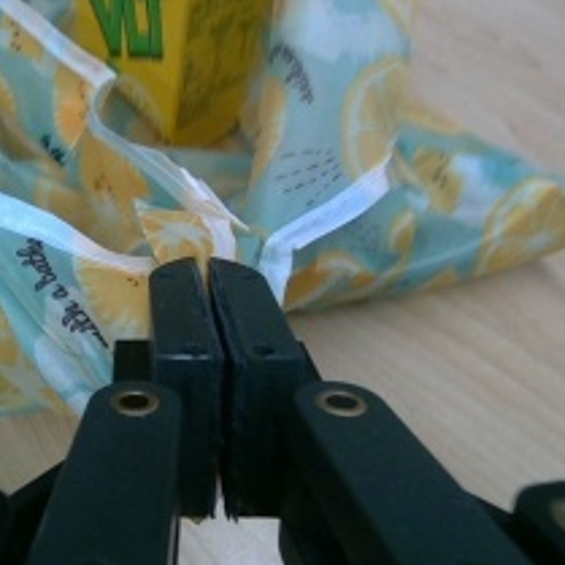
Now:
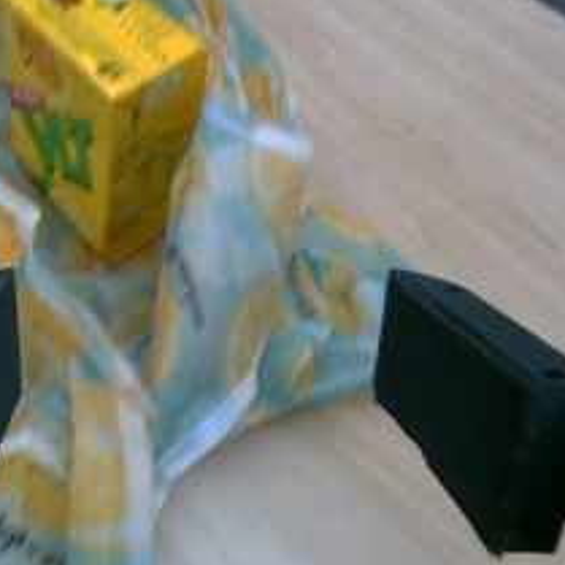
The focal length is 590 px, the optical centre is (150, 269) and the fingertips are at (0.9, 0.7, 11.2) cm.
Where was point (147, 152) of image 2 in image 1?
[222, 12]
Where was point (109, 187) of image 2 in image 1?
[183, 47]
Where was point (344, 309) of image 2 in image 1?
[438, 187]
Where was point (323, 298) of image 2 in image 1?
[415, 175]
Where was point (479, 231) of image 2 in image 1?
out of view
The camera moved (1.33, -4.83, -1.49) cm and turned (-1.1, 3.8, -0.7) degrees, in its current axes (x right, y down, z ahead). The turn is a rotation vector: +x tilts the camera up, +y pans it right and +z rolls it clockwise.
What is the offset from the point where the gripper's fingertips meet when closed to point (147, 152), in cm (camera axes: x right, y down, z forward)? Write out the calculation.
Match in image 1: (222, 12)
Lens distortion: small
Without the rotation = (222, 12) rotated by (1.1, -3.8, 0.7) degrees = (186, 1)
Disparity in y = 1 − 152 = -151 px
Pixels from centre = 1 − 269 = -268 px
Depth = (focal length × move down − pixels from centre × move ahead) ÷ disparity = (590 × (-4.83) − (-268) × (-1.49)) ÷ (-151) = (-2849.7 − 399.32) ÷ (-151) = -3249.02 ÷ (-151) = 21.5 cm
Right of the camera = (x − centre x) × depth ÷ focal length = (147 − 150) × 21.5 ÷ 590 = -0.1 cm
Down from the camera = (y − centre y) × depth ÷ focal length = (152 − 269) × 21.5 ÷ 590 = -4.3 cm
Offset = (right, down, depth) − fingertips = (-0.1, -4.3, 21.5) − (0.9, 0.7, 11.2) = (-1.0, -5.0, 10.3) cm
Would closing now pinch that exact spot? no
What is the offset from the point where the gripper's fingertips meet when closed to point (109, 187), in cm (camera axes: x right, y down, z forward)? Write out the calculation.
Match in image 1: (183, 47)
Lens distortion: small
Without the rotation = (183, 47) rotated by (1.1, -3.8, 0.7) degrees = (147, 35)
Disparity in y = 35 − 187 = -152 px
Pixels from centre = 35 − 269 = -234 px
Depth = (focal length × move down − pixels from centre × move ahead) ÷ disparity = (590 × (-4.83) − (-234) × (-1.49)) ÷ (-152) = (-2849.7 − 348.66) ÷ (-152) = -3198.36 ÷ (-152) = 21.0 cm
Right of the camera = (x − centre x) × depth ÷ focal length = (109 − 150) × 21.0 ÷ 590 = -1.5 cm
Down from the camera = (y − centre y) × depth ÷ focal length = (187 − 269) × 21.0 ÷ 590 = -2.9 cm
Offset = (right, down, depth) − fingertips = (-1.5, -2.9, 21.0) − (0.9, 0.7, 11.2) = (-2.4, -3.6, 9.8) cm
Would closing now pinch that exact spot? no
